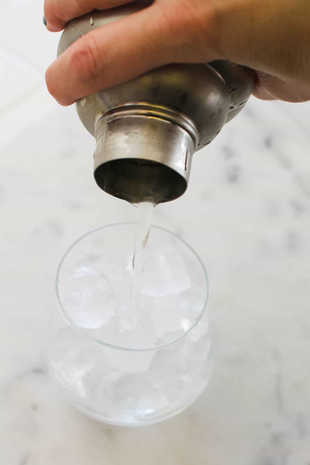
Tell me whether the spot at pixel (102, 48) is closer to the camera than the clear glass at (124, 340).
Yes.

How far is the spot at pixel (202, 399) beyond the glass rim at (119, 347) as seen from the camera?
Roughly 54 mm farther from the camera.

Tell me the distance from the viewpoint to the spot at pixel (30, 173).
Looks like 497 mm.

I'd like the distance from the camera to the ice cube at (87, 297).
It's 404 mm away.

